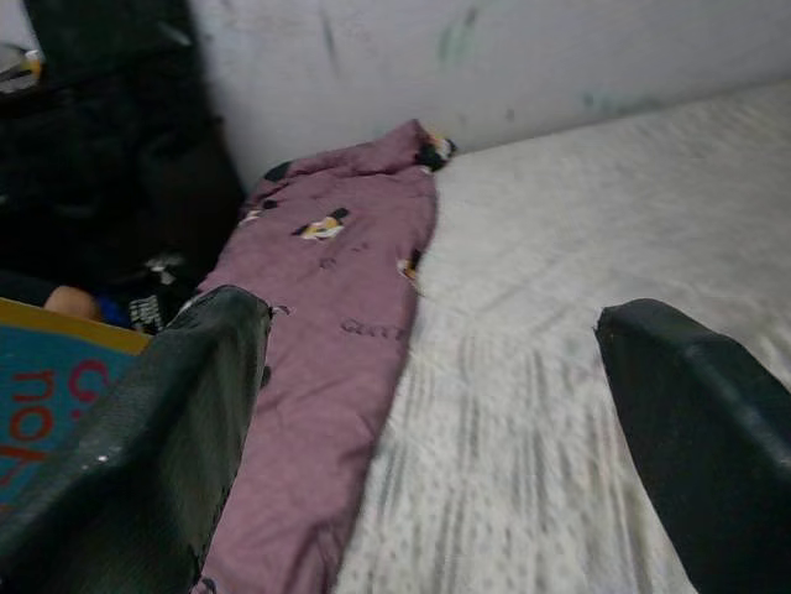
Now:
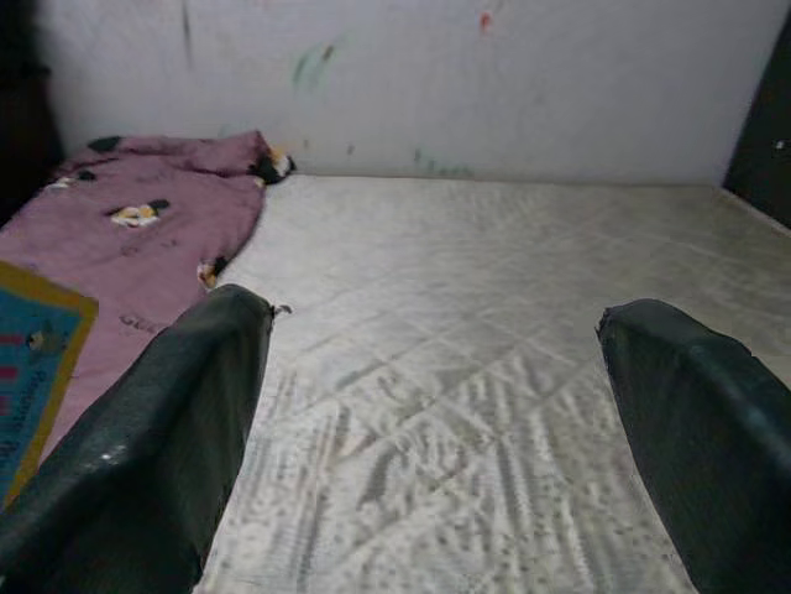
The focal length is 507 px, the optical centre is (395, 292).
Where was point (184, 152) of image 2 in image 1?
[347, 161]
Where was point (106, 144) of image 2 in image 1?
[278, 172]
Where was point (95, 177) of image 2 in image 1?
[277, 204]
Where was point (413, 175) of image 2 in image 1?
[587, 123]
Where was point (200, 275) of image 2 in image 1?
[403, 271]
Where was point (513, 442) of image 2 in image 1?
out of view
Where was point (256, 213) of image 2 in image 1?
[433, 200]
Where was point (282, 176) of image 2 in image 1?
[445, 159]
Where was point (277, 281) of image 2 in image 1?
[477, 263]
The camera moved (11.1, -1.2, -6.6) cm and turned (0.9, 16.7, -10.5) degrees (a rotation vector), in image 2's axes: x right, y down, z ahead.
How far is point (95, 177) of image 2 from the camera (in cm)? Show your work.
In image 1: (277, 204)
Lens distortion: small
Corrected for the turn = (277, 204) rotated by (-0.9, -16.7, 10.5) degrees = (127, 166)
Disparity in x = 127 - 95 = 32 px
Pixels from centre = 127 - 395 = -268 px
Depth = (focal length * move right - pixels from centre * move ahead) / disparity = (507 * 11.1 - (-268) * (-6.6)) / 32 = (5627.7 - 1768.8) / 32 = 3858.9 / 32 = 120.6 cm
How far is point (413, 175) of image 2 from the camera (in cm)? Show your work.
In image 1: (587, 123)
Lens distortion: small
Corrected for the turn = (587, 123) rotated by (-0.9, -16.7, 10.5) degrees = (455, 165)
Disparity in x = 455 - 413 = 42 px
Pixels from centre = 455 - 395 = 60 px
Depth = (focal length * move right - pixels from centre * move ahead) / disparity = (507 * 11.1 - 60 * (-6.6)) / 42 = (5627.7 - (-396)) / 42 = 6023.7 / 42 = 143.4 cm
